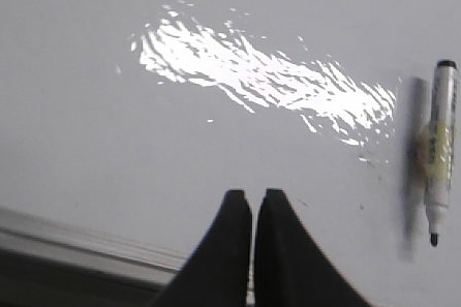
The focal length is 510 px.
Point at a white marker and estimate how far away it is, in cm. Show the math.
Pixel: (437, 166)
Edges: (431, 241), (449, 60)
Apparent size = sqrt((449 - 431)^2 + (241 - 60)^2) = 182 px
Real size: about 12.5 cm
Depth = focal length * real size / apparent size = 510 * 12.5 / 182 = 35.0 cm
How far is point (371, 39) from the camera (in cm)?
37.4
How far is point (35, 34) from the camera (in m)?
0.279
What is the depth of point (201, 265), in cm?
8.0
